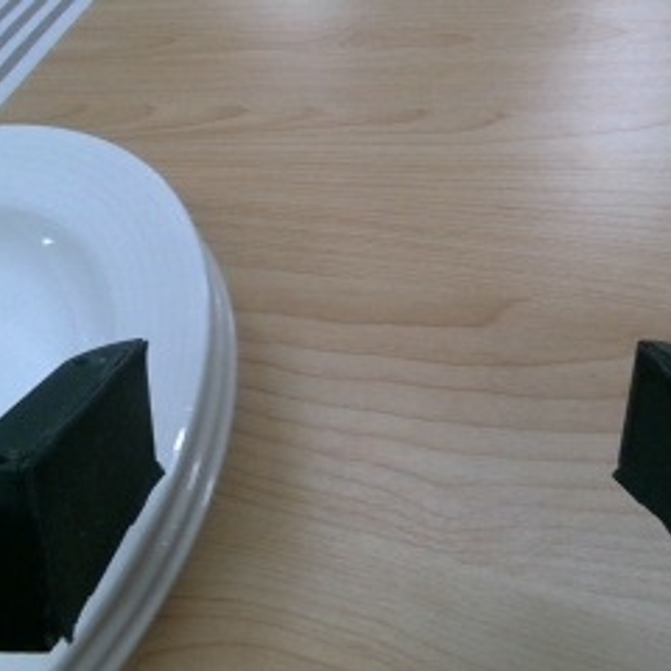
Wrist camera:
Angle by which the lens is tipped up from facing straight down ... 36°
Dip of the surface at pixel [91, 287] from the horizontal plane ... 47°
